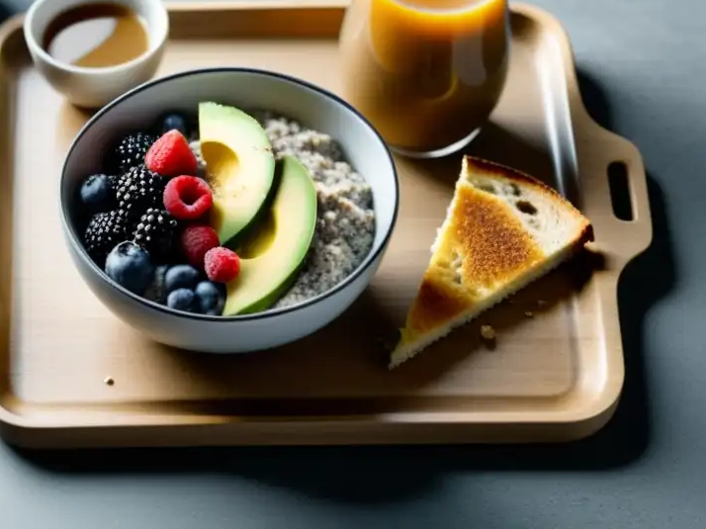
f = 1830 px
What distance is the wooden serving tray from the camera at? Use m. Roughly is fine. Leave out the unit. 0.83
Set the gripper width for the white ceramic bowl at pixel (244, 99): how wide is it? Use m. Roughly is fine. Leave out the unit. 0.15
